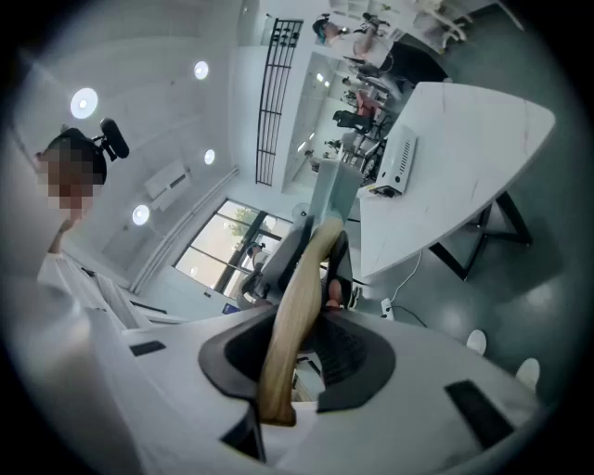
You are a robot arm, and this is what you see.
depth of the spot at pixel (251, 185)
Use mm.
6200 mm.
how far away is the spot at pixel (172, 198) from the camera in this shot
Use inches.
141.9 in.
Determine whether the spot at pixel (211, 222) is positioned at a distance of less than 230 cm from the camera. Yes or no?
No.
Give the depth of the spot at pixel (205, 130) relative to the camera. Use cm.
360.1 cm.
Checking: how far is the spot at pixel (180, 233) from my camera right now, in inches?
154.0 in.
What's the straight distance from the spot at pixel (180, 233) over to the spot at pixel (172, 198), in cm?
117.6 cm.
